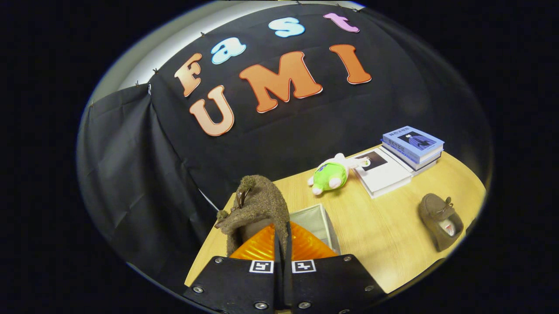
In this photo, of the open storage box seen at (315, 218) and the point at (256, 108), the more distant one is the point at (256, 108).
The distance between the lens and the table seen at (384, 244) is 8.6 inches.
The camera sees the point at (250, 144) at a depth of 30.6 inches.
